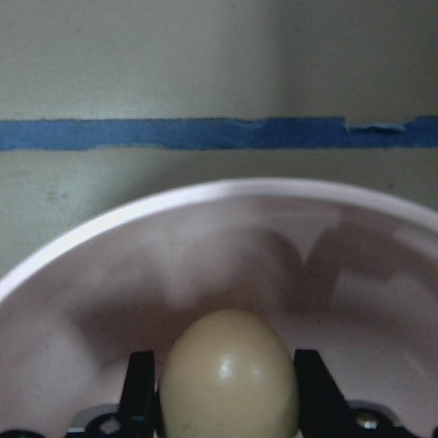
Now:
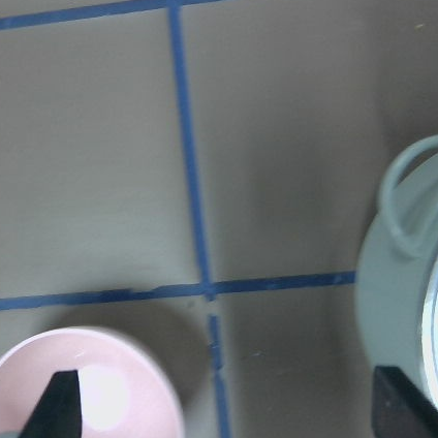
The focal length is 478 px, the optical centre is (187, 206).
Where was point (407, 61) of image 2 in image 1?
out of view
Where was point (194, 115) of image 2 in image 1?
out of view
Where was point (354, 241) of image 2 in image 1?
out of view
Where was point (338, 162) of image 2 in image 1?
out of view
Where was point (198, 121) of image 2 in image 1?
out of view
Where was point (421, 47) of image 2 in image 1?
out of view
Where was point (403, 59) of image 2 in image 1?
out of view
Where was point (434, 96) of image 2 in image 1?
out of view
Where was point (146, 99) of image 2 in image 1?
out of view
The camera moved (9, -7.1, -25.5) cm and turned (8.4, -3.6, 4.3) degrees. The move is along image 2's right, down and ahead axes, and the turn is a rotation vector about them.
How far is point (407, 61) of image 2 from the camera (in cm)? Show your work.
In image 1: out of view, so can't triangulate
Depth by eye ≈ 38.1 cm
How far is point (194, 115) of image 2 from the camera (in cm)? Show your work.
In image 1: out of view, so can't triangulate
Depth by eye ≈ 39.8 cm
